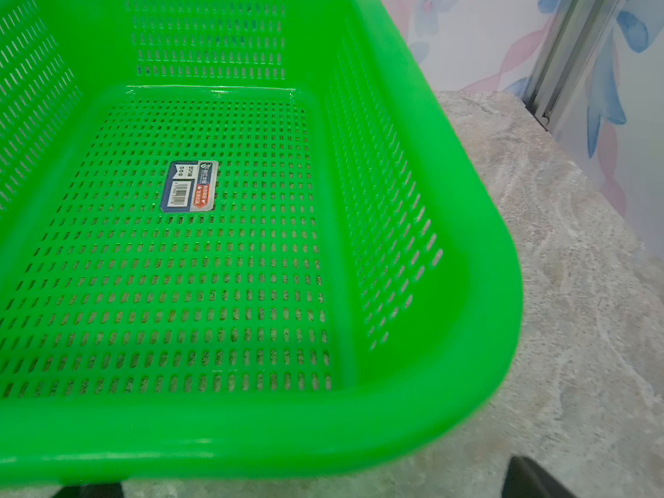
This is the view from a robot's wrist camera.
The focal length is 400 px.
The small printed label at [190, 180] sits 0.30 m from the camera.
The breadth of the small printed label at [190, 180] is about 0.04 m.
